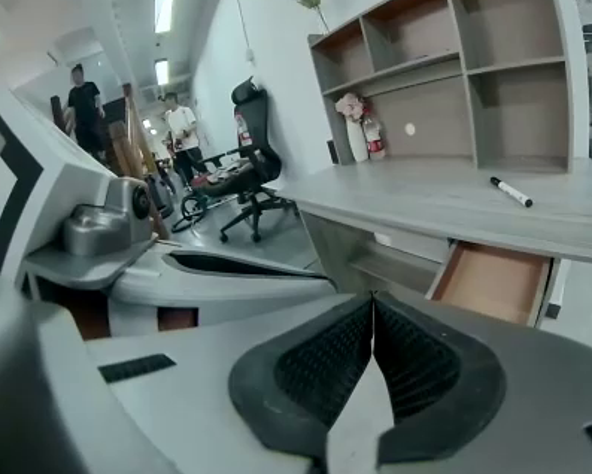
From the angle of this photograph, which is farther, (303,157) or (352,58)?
(303,157)

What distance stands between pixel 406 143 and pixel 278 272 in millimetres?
850

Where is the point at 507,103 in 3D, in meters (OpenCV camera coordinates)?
(0.574, -0.356, 0.362)

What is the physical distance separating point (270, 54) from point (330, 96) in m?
0.852

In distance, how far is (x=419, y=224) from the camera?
1.240 ft

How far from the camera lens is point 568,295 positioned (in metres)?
0.548

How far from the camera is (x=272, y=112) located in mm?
1623

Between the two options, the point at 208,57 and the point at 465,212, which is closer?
the point at 465,212

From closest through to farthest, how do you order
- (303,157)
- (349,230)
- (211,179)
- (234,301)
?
1. (234,301)
2. (349,230)
3. (303,157)
4. (211,179)

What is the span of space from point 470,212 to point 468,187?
124mm

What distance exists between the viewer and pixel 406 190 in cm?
52.3

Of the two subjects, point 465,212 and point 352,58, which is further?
point 352,58

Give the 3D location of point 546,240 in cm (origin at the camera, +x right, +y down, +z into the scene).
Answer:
(34.6, 3.0, 19.7)

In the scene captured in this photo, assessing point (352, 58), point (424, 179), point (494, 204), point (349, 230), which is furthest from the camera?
point (349, 230)

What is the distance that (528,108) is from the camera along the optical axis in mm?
318

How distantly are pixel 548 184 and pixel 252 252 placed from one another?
1.565 metres

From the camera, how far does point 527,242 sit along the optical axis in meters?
0.217

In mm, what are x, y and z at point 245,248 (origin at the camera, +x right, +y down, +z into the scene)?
(-358, 82, 1685)

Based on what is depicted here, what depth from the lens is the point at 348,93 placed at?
2.551 ft

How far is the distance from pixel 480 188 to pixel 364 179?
1.271ft

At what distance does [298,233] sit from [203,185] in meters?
0.828

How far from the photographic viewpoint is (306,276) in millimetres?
133

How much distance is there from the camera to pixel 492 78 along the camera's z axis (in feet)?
1.171
